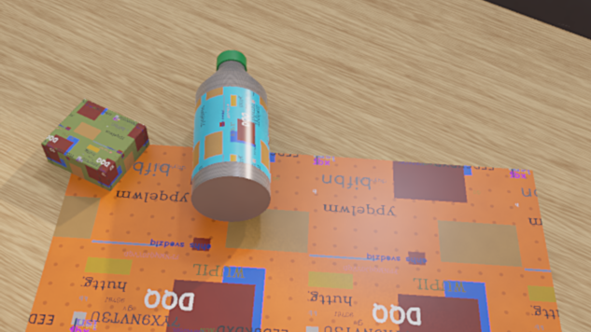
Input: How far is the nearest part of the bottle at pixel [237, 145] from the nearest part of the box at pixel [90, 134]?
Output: 2 inches
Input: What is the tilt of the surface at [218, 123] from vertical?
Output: 73 deg
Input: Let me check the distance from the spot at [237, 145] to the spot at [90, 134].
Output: 6 inches
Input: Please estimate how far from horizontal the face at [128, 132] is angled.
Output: 0 deg
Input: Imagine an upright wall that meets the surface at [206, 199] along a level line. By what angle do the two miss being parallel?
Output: 0 deg
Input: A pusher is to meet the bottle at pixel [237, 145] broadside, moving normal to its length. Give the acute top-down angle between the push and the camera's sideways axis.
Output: 6 deg
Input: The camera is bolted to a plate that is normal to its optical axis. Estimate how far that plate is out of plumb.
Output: 52 deg
